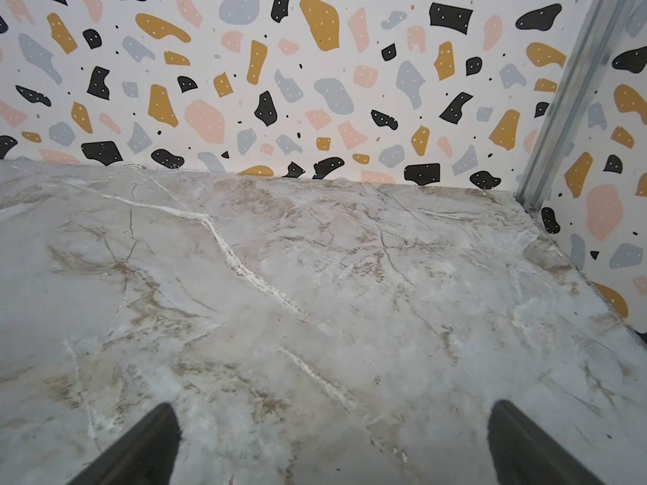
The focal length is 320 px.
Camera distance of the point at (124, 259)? 0.318 m.
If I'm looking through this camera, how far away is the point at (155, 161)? 0.512 m.
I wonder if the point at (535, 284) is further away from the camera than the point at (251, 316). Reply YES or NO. YES.
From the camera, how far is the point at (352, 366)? 0.236 m.
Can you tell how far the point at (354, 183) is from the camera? 0.465 m.
